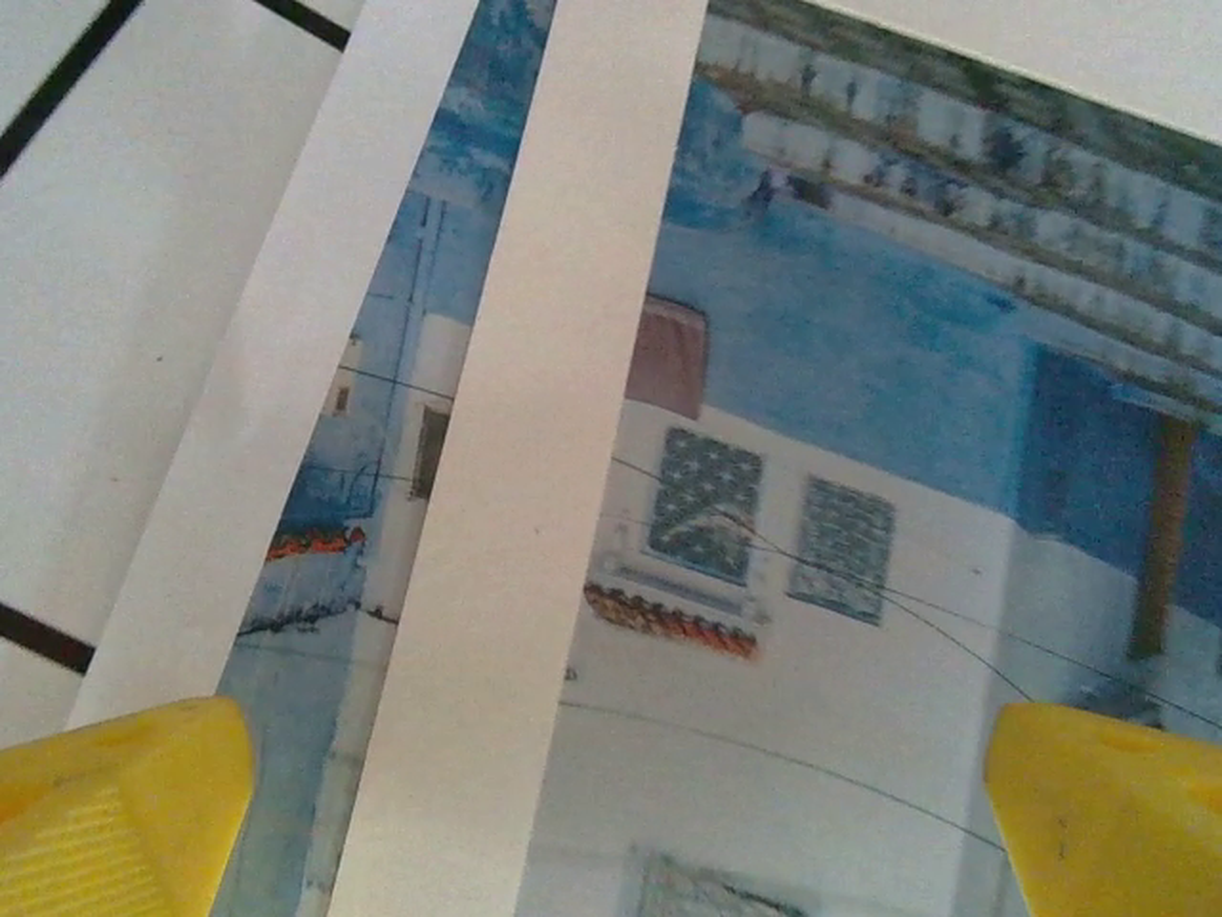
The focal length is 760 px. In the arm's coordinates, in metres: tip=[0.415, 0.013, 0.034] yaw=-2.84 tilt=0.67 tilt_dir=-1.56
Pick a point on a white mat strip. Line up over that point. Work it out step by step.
White mat strip: at (514, 535)
Where the gripper would land: (586, 713)
Error right in the image ≈ -0.011 m
Error up in the image ≈ 0.026 m
Image right, in the arm's axes = (cos(yaw), sin(yaw)) = (cos(-2.84), sin(-2.84)) = (-0.955, -0.297)
Image up, in the arm's axes = (-sin(yaw), cos(yaw)) = (0.297, -0.955)
Move = error right · image right + error up · image up = -0.011 · (-0.955, -0.297) + 0.026 · (0.297, -0.955) = (0.018, -0.022) m
New position = tip + move = (0.415, 0.013) + (0.018, -0.022) = (0.433, -0.009) m
Length of the move = √(0.018² + (-0.022)²) = 0.028 m
Already lined up (within 0.02 m)? 0.028 ≥ 0.02, so no
